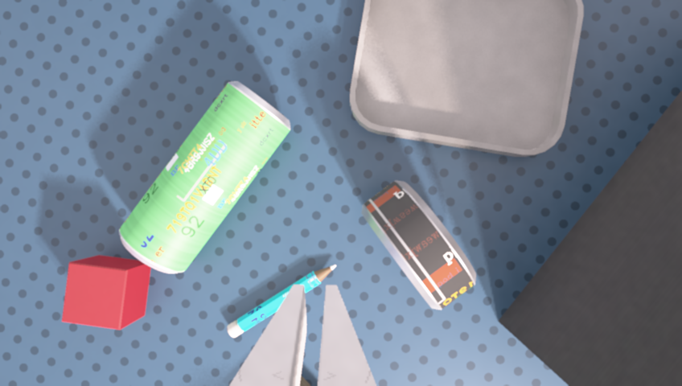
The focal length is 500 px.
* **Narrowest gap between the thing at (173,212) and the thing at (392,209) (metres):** 0.073 meters
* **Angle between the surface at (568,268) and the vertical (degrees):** 0°
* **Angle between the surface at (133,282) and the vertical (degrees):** 0°
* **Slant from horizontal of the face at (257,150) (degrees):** 53°
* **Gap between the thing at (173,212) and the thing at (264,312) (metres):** 0.053 meters
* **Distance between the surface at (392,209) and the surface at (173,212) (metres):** 0.143 meters
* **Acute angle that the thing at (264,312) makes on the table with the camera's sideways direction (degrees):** 33°
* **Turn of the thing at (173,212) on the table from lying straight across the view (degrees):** 53°
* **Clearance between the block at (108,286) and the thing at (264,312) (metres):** 0.065 meters
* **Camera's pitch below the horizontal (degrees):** 88°
